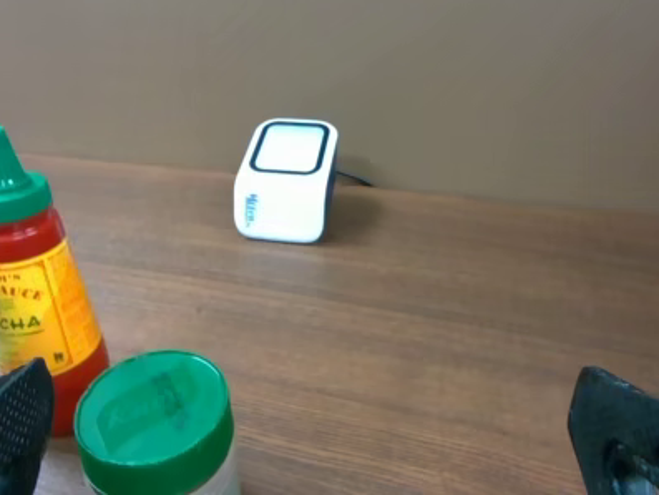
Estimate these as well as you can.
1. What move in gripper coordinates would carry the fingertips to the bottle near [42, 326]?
144mm left, 111mm down, 157mm forward.
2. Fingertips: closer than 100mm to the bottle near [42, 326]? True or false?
False.
